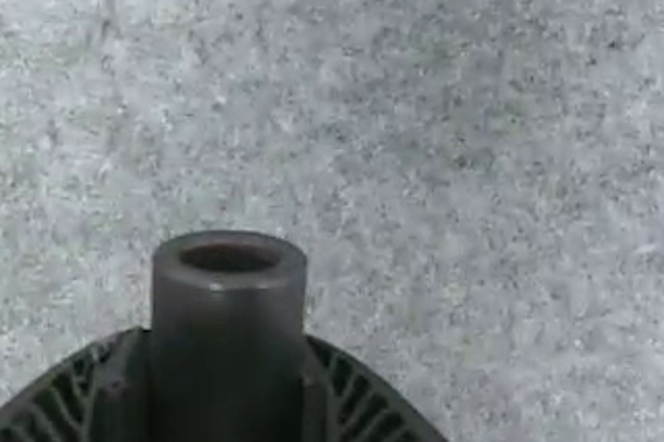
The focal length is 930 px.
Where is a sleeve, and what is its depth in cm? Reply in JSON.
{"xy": [229, 333], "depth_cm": 11.9}
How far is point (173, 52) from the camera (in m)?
0.261
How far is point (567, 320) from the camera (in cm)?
26.5
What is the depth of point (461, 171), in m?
0.265
